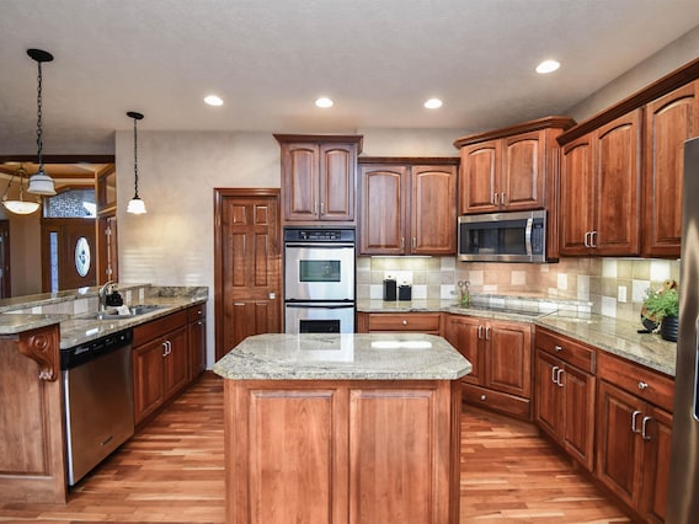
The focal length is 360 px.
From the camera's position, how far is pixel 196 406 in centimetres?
339

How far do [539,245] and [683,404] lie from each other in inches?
70.9

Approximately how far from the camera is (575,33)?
2.16 metres

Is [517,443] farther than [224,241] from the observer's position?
No

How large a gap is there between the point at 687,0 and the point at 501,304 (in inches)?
95.5

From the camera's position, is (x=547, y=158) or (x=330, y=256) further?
(x=330, y=256)

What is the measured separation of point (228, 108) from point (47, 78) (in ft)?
4.32

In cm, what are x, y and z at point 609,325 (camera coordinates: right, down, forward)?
(182, 44, 245)

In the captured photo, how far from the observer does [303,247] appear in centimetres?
352

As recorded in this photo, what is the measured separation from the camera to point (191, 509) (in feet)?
6.70

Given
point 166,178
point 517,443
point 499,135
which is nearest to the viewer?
point 517,443

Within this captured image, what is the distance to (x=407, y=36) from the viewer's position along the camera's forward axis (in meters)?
2.22

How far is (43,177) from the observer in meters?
2.88

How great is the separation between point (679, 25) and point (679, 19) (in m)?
0.08

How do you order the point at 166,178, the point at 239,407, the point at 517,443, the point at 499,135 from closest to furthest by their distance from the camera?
the point at 239,407, the point at 517,443, the point at 499,135, the point at 166,178

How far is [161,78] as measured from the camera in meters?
2.80

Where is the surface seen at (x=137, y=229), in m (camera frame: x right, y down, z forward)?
(-2.45, -0.38, 4.24)

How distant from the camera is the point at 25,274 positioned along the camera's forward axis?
23.8ft

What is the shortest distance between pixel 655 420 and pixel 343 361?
4.90ft

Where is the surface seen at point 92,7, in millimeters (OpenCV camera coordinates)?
(-1393, -1384, 2002)

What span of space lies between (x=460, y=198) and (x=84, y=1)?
3.06 m

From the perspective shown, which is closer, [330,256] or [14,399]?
[14,399]

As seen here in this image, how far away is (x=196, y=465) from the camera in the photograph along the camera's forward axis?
2.47m
